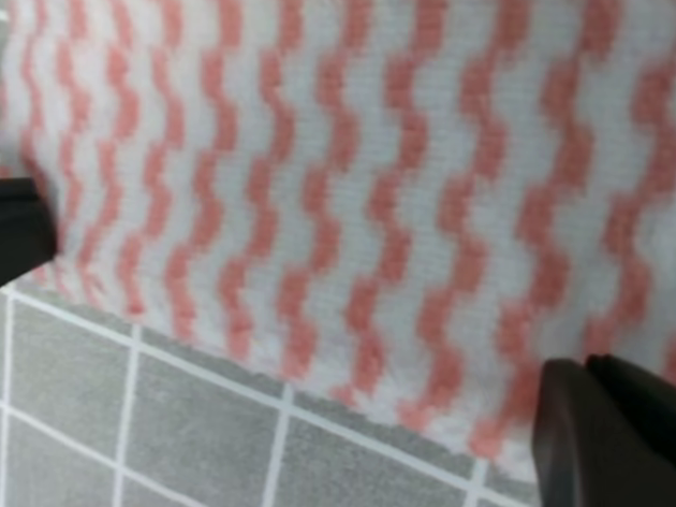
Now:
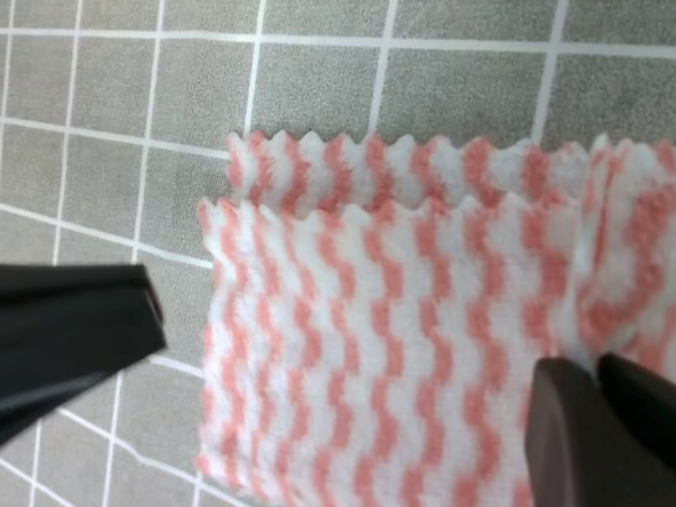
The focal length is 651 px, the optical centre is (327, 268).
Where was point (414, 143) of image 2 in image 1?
out of view
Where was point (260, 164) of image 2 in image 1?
out of view
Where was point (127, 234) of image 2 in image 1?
out of view
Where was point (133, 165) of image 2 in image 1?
out of view
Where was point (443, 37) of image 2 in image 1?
out of view
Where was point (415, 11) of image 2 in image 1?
out of view
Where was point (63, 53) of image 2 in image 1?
out of view
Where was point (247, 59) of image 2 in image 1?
out of view
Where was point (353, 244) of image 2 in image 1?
out of view
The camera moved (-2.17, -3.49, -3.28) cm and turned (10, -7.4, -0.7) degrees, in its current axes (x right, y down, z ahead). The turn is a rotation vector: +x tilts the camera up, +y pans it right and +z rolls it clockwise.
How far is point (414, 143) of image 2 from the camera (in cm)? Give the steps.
In image 1: out of view, so can't triangulate
Depth by eye ≈ 18.1 cm
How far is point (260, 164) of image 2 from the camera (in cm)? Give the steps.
In image 1: out of view, so can't triangulate
Depth by eye ≈ 20.9 cm
